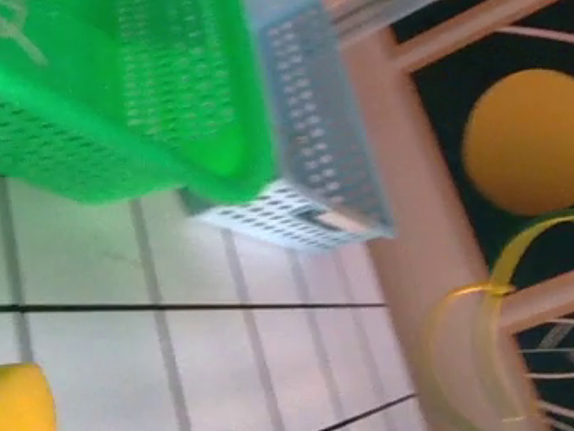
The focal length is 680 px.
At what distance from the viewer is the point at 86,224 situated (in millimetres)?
392

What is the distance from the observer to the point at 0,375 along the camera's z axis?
9.2cm

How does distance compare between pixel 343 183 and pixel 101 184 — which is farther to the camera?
pixel 343 183

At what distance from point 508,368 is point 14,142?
0.618m

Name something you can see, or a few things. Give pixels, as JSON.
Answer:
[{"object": "yellow cable", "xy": [506, 263]}]

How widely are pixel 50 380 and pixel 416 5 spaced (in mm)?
685

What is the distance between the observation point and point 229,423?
43.5 centimetres

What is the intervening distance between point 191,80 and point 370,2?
0.508 m

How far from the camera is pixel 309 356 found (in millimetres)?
559

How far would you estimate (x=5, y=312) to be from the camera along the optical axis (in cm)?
32.6

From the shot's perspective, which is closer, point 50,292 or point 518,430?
point 50,292

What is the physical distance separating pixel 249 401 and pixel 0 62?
299 mm

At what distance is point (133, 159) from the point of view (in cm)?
28.9

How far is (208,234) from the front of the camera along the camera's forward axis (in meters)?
0.497

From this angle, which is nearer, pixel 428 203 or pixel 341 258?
pixel 341 258

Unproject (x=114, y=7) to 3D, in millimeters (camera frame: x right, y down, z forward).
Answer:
(-118, -144, 470)

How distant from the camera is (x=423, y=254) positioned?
0.818 meters

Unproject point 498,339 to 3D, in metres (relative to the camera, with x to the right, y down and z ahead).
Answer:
(0.243, 0.142, 0.766)
